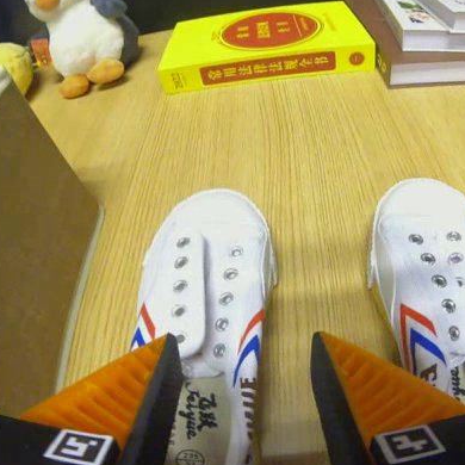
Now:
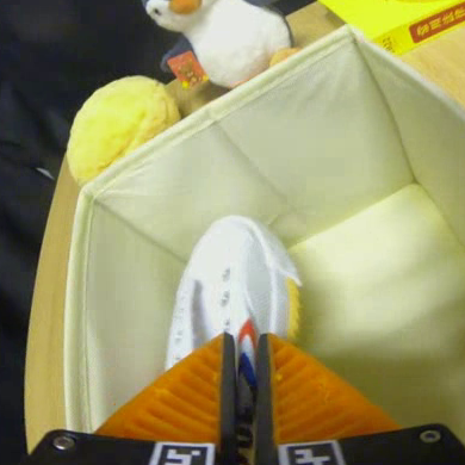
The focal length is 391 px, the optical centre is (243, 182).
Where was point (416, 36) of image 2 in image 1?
[206, 79]
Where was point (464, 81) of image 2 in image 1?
[201, 127]
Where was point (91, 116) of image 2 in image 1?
out of view
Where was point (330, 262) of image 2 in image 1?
out of view
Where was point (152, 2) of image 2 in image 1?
out of view
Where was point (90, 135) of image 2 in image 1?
out of view
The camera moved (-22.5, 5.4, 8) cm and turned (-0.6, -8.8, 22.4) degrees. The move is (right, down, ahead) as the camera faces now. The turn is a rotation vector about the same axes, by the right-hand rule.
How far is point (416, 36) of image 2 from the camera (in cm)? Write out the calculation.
Same point in image 1: (206, 79)
Lens distortion: too large to triangulate
Depth by eye ≈ 38.3 cm
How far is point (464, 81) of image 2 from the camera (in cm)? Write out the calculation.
Same point in image 1: (201, 127)
Lens distortion: too large to triangulate
Depth by eye ≈ 33.4 cm
